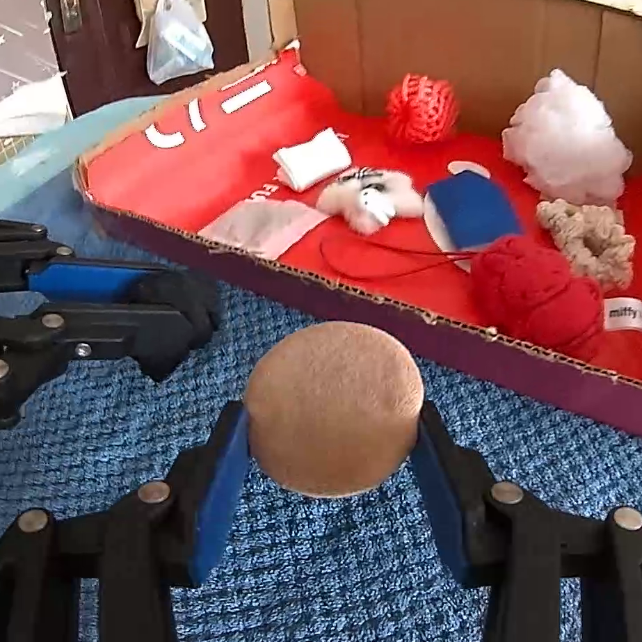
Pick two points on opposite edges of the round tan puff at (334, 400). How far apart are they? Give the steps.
Real size ≈ 4.9 cm
Edge pixels: (320, 323), (351, 495)
Size in the image = √((351 - 320)² + (495 - 323)²) = 175 px
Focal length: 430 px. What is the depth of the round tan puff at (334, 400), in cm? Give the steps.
Distance from the camera = focal length · real size / size in the image = 430 · 4.9 / 175 = 12.0 cm
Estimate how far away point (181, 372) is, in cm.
18.3
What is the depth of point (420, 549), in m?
0.123
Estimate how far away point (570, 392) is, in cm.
13.3
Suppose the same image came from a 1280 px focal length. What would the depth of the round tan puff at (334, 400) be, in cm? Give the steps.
Distance from the camera = focal length · real size / size in the image = 1280 · 4.9 / 175 = 35.8 cm
